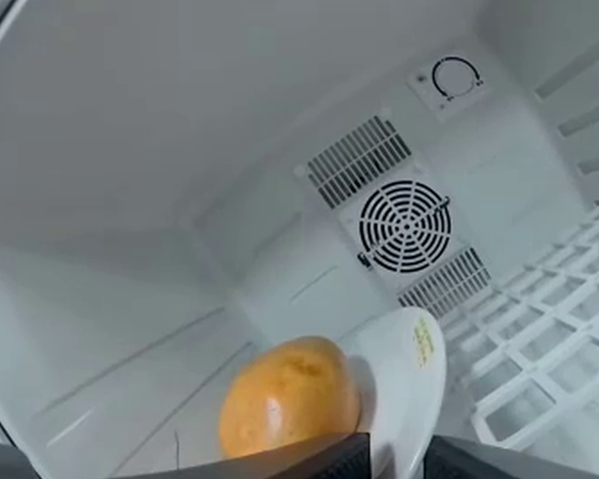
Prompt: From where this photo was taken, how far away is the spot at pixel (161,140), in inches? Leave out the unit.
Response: 6.9

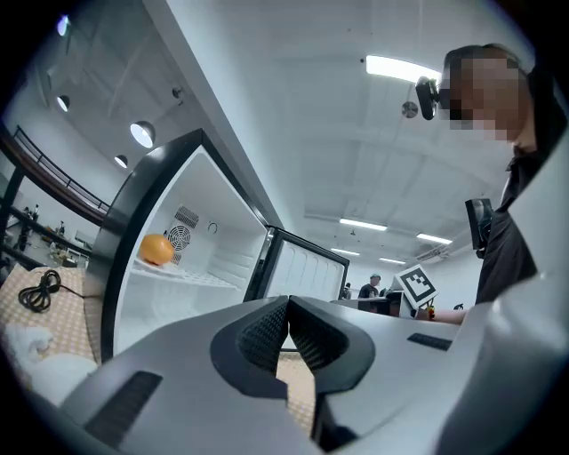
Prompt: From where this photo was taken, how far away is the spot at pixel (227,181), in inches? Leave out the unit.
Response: 11.0

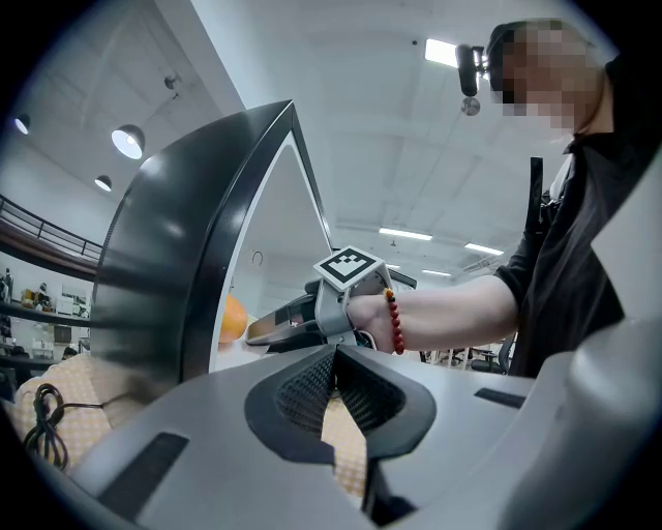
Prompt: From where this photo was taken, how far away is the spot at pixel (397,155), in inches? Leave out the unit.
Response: 90.4

